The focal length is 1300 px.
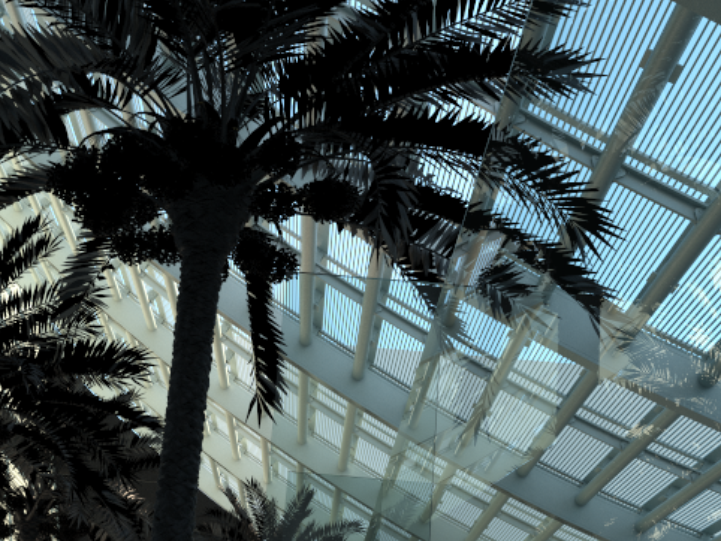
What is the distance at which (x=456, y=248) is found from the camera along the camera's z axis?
12.7 feet

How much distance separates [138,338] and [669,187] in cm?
2520

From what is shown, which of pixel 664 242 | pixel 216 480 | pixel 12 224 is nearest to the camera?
pixel 664 242

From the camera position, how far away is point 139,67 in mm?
7088

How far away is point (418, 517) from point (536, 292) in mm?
1759

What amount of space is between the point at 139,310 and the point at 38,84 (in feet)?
66.1

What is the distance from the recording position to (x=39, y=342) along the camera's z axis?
42.7 ft

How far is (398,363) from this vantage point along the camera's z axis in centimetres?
409

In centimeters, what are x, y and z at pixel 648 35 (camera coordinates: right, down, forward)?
(35, -28, 164)

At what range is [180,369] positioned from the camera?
7550 mm

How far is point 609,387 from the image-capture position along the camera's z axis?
64.8 inches

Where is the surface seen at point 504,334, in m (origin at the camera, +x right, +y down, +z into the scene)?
(0.29, 0.13, 2.66)

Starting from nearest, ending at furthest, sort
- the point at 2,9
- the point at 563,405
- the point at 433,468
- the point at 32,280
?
the point at 563,405 → the point at 433,468 → the point at 2,9 → the point at 32,280

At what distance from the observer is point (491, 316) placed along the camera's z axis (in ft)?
9.53

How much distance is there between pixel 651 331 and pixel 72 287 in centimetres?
870

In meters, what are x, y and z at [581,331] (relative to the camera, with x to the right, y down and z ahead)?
(0.31, 0.09, 1.87)

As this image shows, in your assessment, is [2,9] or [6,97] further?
[2,9]

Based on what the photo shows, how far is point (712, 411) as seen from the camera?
1.21 meters

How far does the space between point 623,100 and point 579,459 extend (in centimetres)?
48

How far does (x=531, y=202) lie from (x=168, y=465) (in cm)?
521

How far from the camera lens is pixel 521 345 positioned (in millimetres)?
2421

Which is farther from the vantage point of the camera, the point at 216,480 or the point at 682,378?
the point at 216,480

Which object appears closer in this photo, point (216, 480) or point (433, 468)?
point (433, 468)
